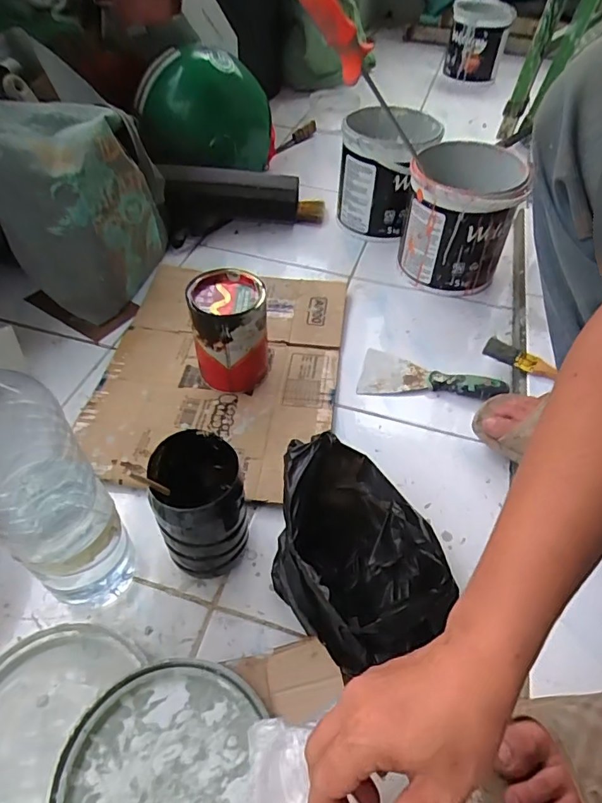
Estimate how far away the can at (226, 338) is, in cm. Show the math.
Edges: (225, 268), (229, 392)
Physical size across the line of sight ≈ 16.5 cm
Size in the image = √((229 − 225)² + (392 − 268)²) = 124 px
Focal length ≈ 490 px
Distance from the camera = focal length × physical size ÷ size in the image = 490 × 16.5 ÷ 124 = 65.2 cm
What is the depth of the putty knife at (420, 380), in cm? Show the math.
Edges: (359, 379), (509, 386)
Physical size across the line of sight ≈ 21.3 cm
Size in the image = √((509 − 359)² + (386 − 379)²) = 150 px
Distance from the camera = focal length × physical size ÷ size in the image = 490 × 21.3 ÷ 150 = 69.6 cm
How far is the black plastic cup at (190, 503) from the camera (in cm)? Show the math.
Edges: (186, 429), (208, 577)
Physical size across the line of sight ≈ 14.6 cm
Size in the image = √((208 − 186)² + (577 − 429)²) = 150 px
Distance from the camera = focal length × physical size ÷ size in the image = 490 × 14.6 ÷ 150 = 47.7 cm
